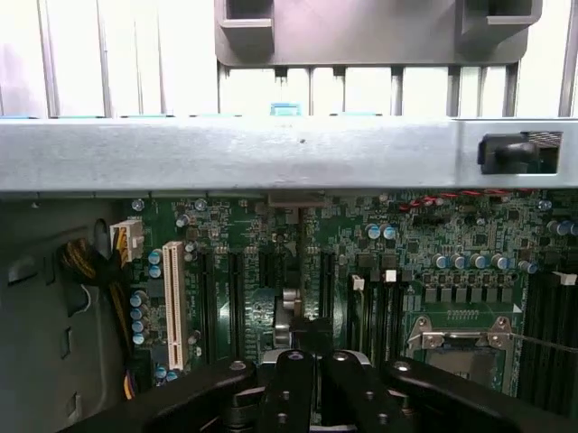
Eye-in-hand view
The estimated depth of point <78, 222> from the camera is 7.8 in.
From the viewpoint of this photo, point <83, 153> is 3.3 in away.
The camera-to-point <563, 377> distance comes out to 9.9 in.
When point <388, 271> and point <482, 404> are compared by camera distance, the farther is point <388, 271>.
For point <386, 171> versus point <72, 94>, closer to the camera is point <386, 171>.
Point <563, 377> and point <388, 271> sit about 6.3 in from each other.
